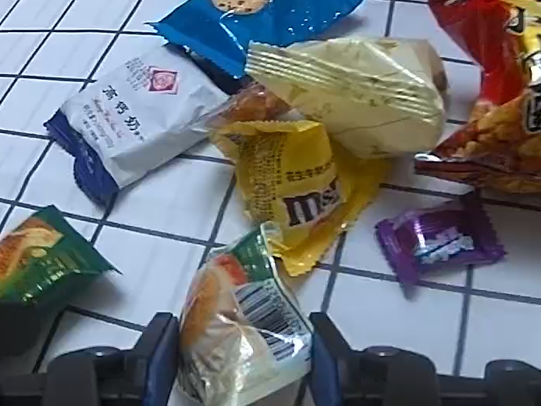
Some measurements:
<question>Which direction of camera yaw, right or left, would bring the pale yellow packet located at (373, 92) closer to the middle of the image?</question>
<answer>right</answer>
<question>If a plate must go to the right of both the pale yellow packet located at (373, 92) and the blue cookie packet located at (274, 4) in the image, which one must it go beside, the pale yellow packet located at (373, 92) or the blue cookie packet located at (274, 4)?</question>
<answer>the pale yellow packet</answer>
